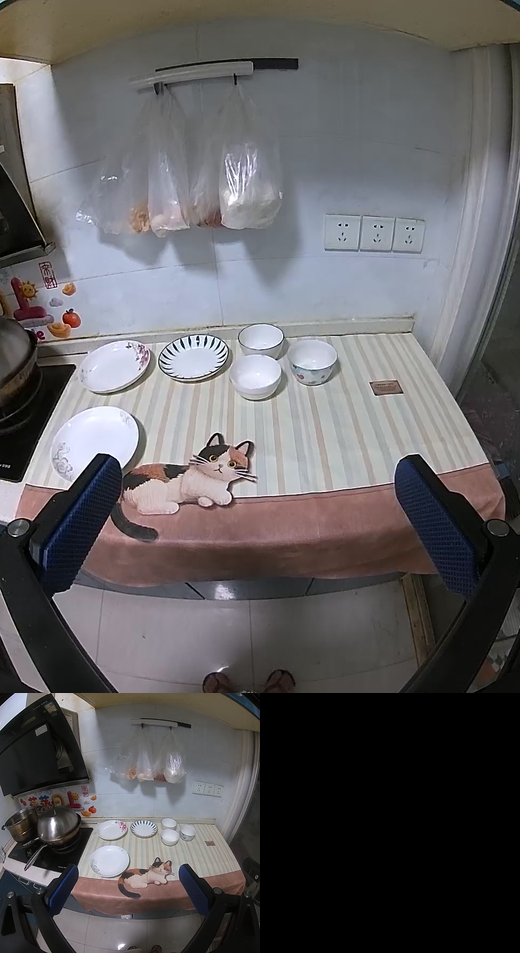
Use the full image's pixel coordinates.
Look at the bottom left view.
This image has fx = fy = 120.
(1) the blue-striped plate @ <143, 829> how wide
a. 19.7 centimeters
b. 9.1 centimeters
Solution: a.
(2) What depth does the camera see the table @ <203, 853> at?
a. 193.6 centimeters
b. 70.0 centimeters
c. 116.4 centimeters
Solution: b.
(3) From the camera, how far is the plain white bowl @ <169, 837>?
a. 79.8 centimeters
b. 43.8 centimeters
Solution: a.
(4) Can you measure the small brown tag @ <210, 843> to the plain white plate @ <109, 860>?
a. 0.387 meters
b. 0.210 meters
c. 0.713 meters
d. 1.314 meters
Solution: c.
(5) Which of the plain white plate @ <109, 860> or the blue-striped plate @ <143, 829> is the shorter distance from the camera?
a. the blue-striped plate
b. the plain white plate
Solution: b.
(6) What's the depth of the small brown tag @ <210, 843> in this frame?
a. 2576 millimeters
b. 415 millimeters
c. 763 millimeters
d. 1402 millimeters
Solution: c.
